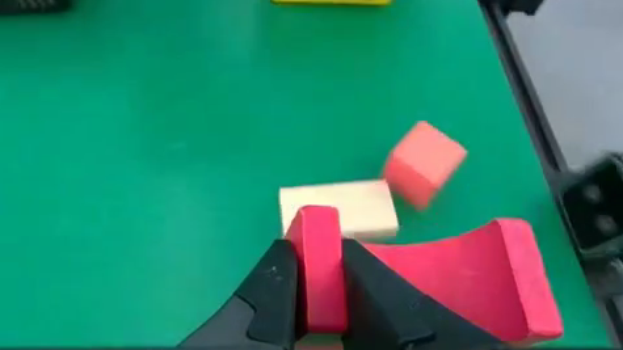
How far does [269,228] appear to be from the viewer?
0.23 m

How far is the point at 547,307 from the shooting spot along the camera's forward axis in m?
0.10

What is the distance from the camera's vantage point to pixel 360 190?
23.0 cm

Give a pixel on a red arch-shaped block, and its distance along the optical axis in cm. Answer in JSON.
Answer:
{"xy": [467, 279], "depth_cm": 10.9}

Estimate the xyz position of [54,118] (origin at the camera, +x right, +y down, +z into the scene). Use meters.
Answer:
(-0.162, -0.036, 0.255)

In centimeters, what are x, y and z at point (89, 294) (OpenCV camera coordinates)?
(-11.3, 6.1, 20.4)

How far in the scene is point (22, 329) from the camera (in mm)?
192

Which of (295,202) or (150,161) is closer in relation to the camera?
(295,202)

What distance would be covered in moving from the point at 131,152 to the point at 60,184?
4.4 cm

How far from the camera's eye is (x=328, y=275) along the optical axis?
0.09m

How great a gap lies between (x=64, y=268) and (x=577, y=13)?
1988 mm

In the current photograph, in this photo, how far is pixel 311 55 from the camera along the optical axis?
30.1cm

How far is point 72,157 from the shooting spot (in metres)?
0.24

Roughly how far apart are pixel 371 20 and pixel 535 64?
144.9 centimetres

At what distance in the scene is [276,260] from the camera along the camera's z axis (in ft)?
0.30

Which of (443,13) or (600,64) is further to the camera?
(600,64)

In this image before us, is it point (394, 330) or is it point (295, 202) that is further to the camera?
point (295, 202)

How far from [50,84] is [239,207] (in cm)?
15.6
